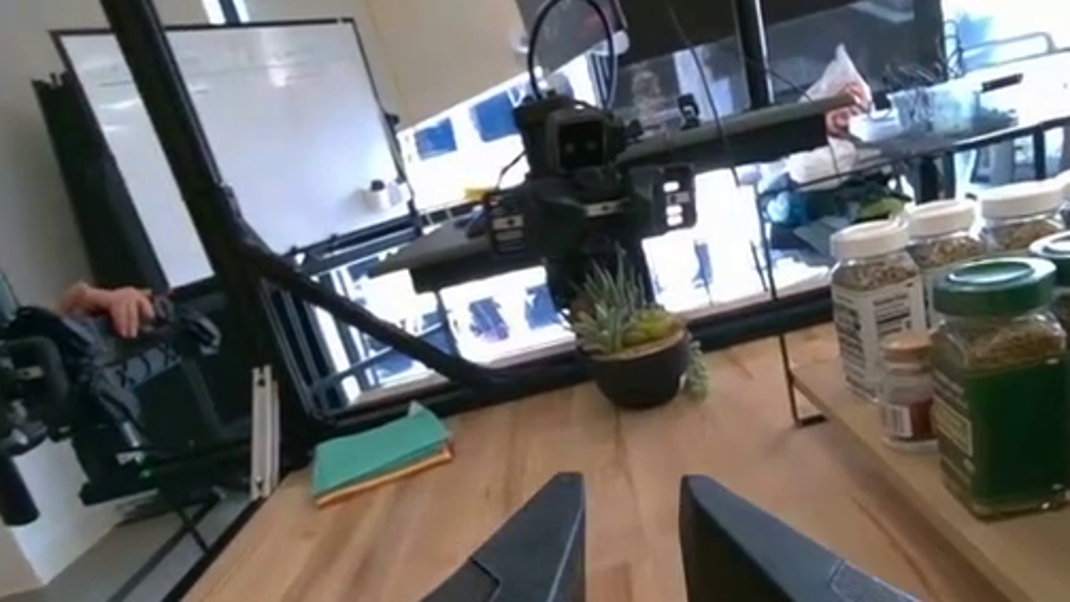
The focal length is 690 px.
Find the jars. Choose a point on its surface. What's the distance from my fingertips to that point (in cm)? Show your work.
Where the fingertips would meet: at (634, 499), depth ≈ 10.9 cm
Jars: at (1026, 360), depth ≈ 27.9 cm
Forward = object depth − fingertip depth = 27.9 − 10.9 = 17.0 cm
Right of the fingertips ≈ 17.6 cm
Down from the fingertips ≈ -2.7 cm
Distance = √(forward² + right² + down²) = √(17.0² + 17.6² + (-2.7)²) = 24.6 cm
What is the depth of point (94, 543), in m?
2.732
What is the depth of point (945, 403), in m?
0.309
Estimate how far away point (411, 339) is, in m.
0.762
